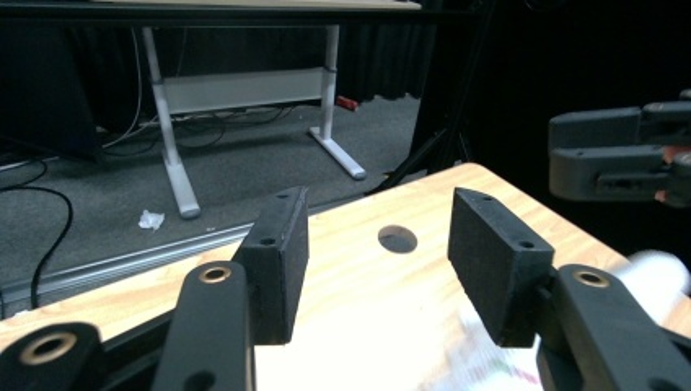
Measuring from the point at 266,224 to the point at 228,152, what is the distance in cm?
174.0

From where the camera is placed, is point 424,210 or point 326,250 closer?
point 326,250

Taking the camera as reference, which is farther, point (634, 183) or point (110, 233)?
point (110, 233)

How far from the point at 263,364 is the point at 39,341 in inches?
10.93

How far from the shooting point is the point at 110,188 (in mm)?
1415

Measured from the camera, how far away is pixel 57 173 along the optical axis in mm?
1450

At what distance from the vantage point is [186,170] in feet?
5.123

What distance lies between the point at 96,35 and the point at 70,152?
1.760ft

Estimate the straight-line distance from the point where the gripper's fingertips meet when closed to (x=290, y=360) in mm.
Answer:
242

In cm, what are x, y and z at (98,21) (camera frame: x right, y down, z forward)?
(-50.5, -35.5, 71.6)

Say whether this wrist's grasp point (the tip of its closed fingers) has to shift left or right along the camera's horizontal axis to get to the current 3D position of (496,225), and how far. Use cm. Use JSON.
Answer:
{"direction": "right", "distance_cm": 2.5}

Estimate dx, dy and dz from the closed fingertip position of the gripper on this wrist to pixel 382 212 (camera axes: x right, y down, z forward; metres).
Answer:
(0.039, 0.015, 0.365)

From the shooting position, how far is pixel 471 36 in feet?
4.175

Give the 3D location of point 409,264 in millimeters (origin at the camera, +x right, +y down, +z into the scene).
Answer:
(74, 79, 409)

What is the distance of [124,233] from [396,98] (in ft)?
6.355

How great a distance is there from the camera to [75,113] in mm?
1196

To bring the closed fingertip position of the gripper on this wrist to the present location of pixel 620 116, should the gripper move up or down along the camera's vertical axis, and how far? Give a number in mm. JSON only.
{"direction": "up", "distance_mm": 48}

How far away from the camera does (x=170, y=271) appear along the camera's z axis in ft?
1.200

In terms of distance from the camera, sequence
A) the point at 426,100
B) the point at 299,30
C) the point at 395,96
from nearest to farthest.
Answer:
the point at 426,100 → the point at 299,30 → the point at 395,96

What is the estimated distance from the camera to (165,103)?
137.4 cm

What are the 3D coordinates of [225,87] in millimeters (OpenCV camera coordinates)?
(-514, -466, 1509)

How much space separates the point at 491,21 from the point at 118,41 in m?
1.524

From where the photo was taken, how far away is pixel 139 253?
115.0 cm

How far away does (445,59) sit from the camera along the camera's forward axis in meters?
1.361

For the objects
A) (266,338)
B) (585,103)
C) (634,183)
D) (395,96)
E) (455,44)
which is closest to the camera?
(266,338)

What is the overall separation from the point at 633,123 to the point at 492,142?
1.406 metres

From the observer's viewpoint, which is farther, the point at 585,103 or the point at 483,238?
the point at 585,103
